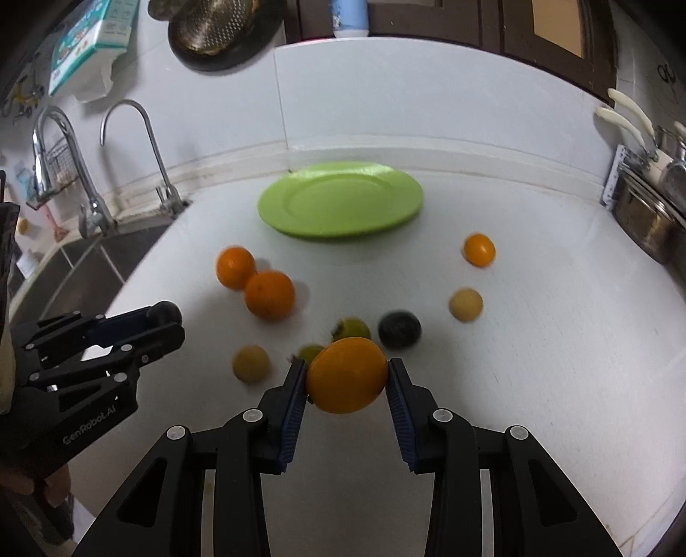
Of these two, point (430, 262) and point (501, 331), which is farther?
point (430, 262)

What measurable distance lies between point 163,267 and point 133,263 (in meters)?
0.337

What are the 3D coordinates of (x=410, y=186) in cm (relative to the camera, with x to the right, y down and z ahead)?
(8.7, -14.8, 33.3)

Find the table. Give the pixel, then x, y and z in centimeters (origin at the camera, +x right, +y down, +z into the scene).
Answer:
[535, 342], at (15.8, 4.0, 17.8)

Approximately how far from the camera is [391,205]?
311mm

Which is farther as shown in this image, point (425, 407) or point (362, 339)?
point (362, 339)

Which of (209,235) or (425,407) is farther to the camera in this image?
(209,235)

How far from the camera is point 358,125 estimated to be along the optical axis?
384 millimetres

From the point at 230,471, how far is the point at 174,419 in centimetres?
15.3

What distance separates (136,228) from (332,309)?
0.504m

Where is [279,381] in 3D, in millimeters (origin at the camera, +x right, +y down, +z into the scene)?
(-47, 61, 175)

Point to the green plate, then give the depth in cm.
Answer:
(274, 205), 32.5 cm

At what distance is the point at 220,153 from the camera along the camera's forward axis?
16.76 inches

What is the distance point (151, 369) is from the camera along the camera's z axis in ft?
0.596

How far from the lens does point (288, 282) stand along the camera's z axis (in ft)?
0.669

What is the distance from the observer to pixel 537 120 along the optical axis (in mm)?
311

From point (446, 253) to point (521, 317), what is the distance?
0.337 feet

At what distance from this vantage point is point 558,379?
0.152 m

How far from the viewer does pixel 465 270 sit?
239mm

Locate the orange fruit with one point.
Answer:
[346, 375]
